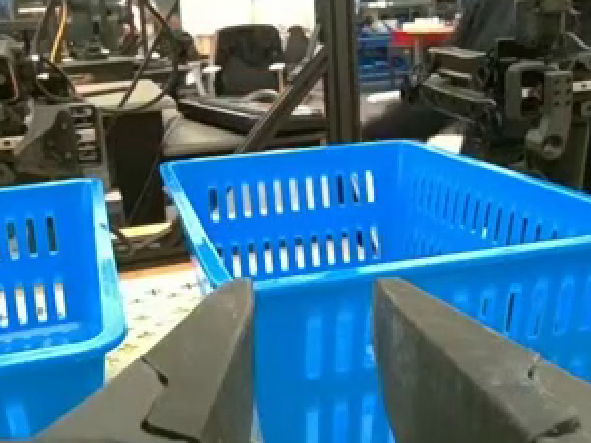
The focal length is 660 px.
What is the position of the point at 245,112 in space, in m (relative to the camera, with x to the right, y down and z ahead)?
(-0.096, -0.211, 1.248)

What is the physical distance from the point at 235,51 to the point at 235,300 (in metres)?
5.01

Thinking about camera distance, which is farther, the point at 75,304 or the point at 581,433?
the point at 75,304

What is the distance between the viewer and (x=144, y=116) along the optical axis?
111.1 cm

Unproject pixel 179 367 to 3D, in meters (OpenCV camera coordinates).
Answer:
(-0.013, 0.016, 0.073)

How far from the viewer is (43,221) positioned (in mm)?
273

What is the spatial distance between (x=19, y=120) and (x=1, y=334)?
1.108ft

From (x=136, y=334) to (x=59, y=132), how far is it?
0.19m

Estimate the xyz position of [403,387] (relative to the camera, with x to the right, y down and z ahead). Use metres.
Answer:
(0.015, 0.023, 0.094)

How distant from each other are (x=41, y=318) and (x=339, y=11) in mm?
576

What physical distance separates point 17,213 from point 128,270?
483 mm

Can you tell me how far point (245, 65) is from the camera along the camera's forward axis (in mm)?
4932

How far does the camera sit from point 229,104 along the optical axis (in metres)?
1.41

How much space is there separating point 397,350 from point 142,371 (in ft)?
0.13

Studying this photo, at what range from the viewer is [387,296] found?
102 millimetres

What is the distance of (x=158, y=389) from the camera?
68mm

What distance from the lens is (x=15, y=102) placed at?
0.56 m

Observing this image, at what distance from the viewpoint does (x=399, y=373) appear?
9.5 centimetres

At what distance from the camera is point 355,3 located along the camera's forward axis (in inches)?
30.01
